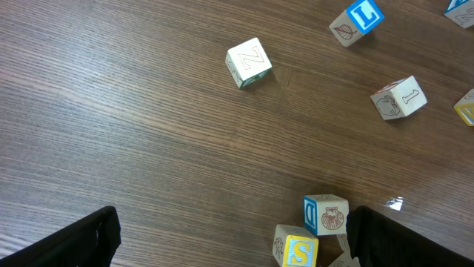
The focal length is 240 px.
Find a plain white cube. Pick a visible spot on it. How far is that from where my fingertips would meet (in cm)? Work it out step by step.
Where the fingertips would meet: pixel (235, 219), depth: about 9.5 cm
Plain white cube: pixel (401, 97), depth: about 22.8 cm
Forward = object depth - fingertip depth = 22.8 - 9.5 = 13.3 cm
Right of the fingertips: about 15.7 cm
Down from the fingertips: about -6.9 cm
Straight-line distance = sqrt(forward^2 + right^2 + down^2) = sqrt(13.3^2 + 15.7^2 + (-6.9)^2) = 21.7 cm
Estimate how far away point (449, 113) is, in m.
0.267
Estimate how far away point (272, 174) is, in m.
0.237
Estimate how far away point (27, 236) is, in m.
0.206
